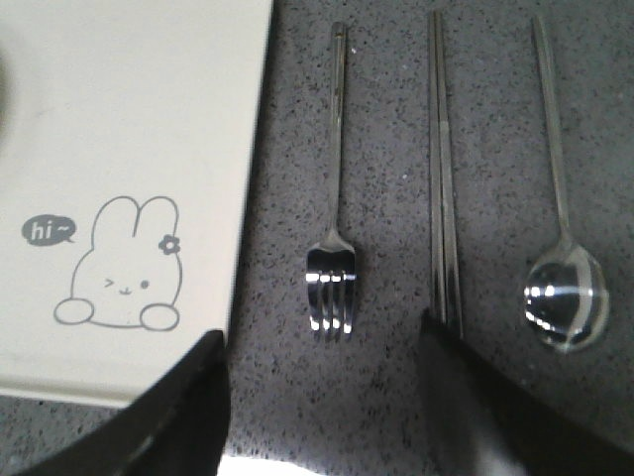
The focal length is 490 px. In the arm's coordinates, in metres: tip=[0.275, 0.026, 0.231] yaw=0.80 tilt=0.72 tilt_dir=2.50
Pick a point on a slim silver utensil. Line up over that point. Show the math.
Slim silver utensil: at (567, 297)
Spot straight below the gripper: (354, 383)
Gap right in the image: about 0.101 m
Gap up in the image: about 0.037 m
Image right, in the arm's axes = (cos(yaw), sin(yaw)) = (cos(0.80), sin(0.80)) = (0.697, 0.717)
Image up, in the arm's axes = (-sin(yaw), cos(yaw)) = (-0.717, 0.697)
Move = gap right * image right + gap up * image up = 0.101 * (0.697, 0.717) + 0.037 * (-0.717, 0.697) = (0.044, 0.098) m
New position = tip + move = (0.275, 0.026) + (0.044, 0.098) = (0.319, 0.124) m
Length of the move = sqrt(0.044^2 + 0.098^2) = 0.107 m
Lined up before moving (within 0.02 m)? 0.107 >= 0.02, so no
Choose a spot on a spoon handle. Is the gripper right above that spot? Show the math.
Spoon handle: at (545, 52)
Spot straight below the gripper: (354, 383)
Gap right in the image: about 0.114 m
Gap up in the image: about 0.173 m
Image right, in the arm's axes = (cos(yaw), sin(yaw)) = (cos(0.80), sin(0.80)) = (0.697, 0.717)
Image up, in the arm's axes = (-sin(yaw), cos(yaw)) = (-0.717, 0.697)
Move = gap right * image right + gap up * image up = 0.114 * (0.697, 0.717) + 0.173 * (-0.717, 0.697) = (-0.045, 0.202) m
New position = tip + move = (0.275, 0.026) + (-0.045, 0.202) = (0.230, 0.228) m
Length of the move = sqrt((-0.045)^2 + 0.202^2) = 0.207 m
Lined up (within 0.02 m)? 0.207 >= 0.02, so no
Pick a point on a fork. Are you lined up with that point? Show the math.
Fork: at (331, 277)
Spot straight below the gripper: (354, 383)
Gap right in the image: about -0.008 m
Gap up in the image: about 0.048 m
Image right, in the arm's axes = (cos(yaw), sin(yaw)) = (cos(0.80), sin(0.80)) = (0.697, 0.717)
Image up, in the arm's axes = (-sin(yaw), cos(yaw)) = (-0.717, 0.697)
Move = gap right * image right + gap up * image up = -0.008 * (0.697, 0.717) + 0.048 * (-0.717, 0.697) = (-0.040, 0.028) m
New position = tip + move = (0.275, 0.026) + (-0.040, 0.028) = (0.235, 0.054) m
Length of the move = sqrt((-0.040)^2 + 0.028^2) = 0.049 m
Lined up (within 0.02 m)? 0.049 >= 0.02, so no
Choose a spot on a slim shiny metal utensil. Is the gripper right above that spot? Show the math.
Slim shiny metal utensil: at (446, 277)
Spot straight below the gripper: (354, 383)
Gap right in the image: about 0.047 m
Gap up in the image: about 0.048 m
Image right, in the arm's axes = (cos(yaw), sin(yaw)) = (cos(0.80), sin(0.80)) = (0.697, 0.717)
Image up, in the arm's axes = (-sin(yaw), cos(yaw)) = (-0.717, 0.697)
Move = gap right * image right + gap up * image up = 0.047 * (0.697, 0.717) + 0.048 * (-0.717, 0.697) = (-0.002, 0.067) m
New position = tip + move = (0.275, 0.026) + (-0.002, 0.067) = (0.273, 0.093) m
Length of the move = sqrt((-0.002)^2 + 0.067^2) = 0.067 m
Lined up (within 0.02 m)? 0.067 >= 0.02, so no
